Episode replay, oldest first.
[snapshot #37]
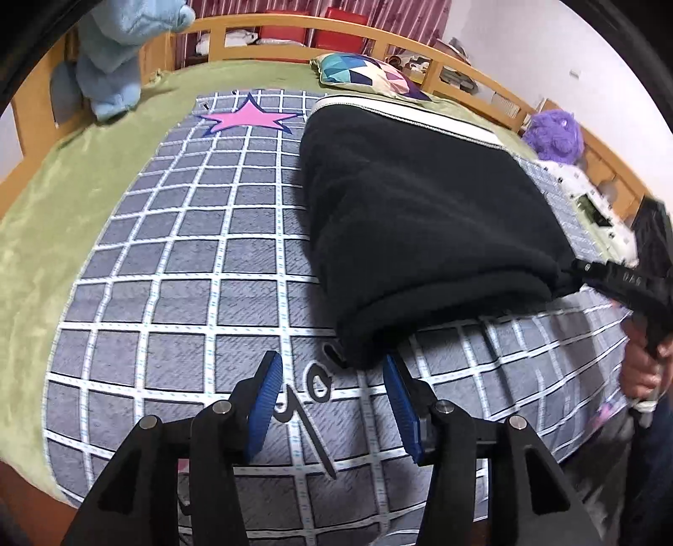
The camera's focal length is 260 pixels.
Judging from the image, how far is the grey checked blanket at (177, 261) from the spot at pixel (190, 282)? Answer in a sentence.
I'd say 0.024 meters.
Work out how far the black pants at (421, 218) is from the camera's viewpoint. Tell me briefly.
Maybe 0.146 meters.
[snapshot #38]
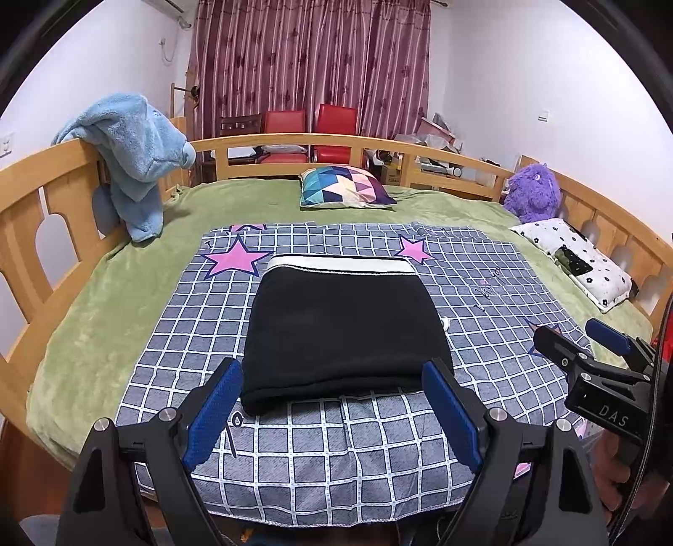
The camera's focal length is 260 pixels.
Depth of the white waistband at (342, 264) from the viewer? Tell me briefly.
Maybe 0.476 meters.
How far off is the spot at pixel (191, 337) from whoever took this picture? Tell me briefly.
Maybe 0.390 meters.
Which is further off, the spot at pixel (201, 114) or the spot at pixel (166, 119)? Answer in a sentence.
The spot at pixel (201, 114) is the more distant one.
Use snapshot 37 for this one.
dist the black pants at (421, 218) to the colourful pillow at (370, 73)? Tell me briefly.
Roughly 0.752 meters in a straight line.
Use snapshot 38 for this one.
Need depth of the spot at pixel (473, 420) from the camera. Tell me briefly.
Looks like 0.069 meters.
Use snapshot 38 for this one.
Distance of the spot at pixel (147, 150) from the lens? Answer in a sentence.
That's 0.503 meters.
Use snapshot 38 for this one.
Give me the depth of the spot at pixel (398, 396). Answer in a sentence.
I'd say 0.335 meters.
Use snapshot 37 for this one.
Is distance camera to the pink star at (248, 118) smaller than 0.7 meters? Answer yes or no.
Yes.
